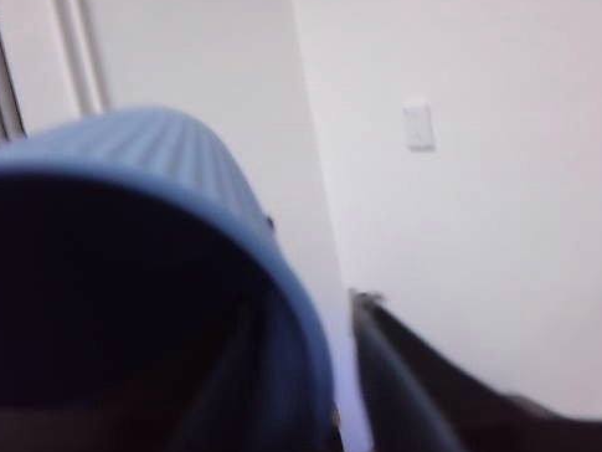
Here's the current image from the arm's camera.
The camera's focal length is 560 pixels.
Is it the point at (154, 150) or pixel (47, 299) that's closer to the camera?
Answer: It's the point at (154, 150).
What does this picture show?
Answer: A blurry close-up of a ribbed blue, cup-like object with a dark opening, in front of plain white walls.
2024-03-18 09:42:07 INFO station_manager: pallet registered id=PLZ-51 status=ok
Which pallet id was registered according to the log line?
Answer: PLZ-51
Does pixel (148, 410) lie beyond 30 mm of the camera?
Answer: yes
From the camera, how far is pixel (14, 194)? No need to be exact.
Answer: 149 mm.
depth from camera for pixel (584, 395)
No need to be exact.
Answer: Its depth is about 889 mm.
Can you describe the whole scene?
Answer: A light blue, ribbed object with a wide, dark opening fills the lower left of the view, with blurry dark shapes beside it along the bottom. Behind it are pale walls meeting at a corner, with a white switch plate on the right-hand wall. The image is tilted and out of focus.
